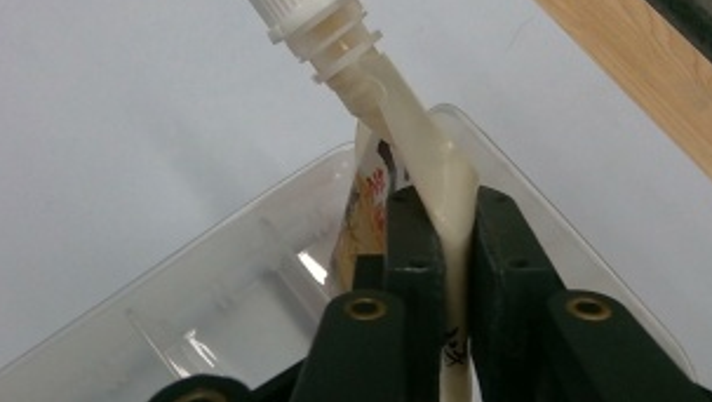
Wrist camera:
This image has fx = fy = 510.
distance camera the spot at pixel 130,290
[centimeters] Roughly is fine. About 18 centimeters.
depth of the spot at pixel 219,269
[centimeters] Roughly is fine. About 21 centimeters.
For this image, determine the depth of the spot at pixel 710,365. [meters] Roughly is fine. About 0.23 meters.
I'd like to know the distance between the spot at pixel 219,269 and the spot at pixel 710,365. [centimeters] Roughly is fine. About 23 centimeters.
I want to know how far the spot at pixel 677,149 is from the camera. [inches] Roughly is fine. About 11 inches.
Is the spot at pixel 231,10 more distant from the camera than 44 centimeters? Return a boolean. False
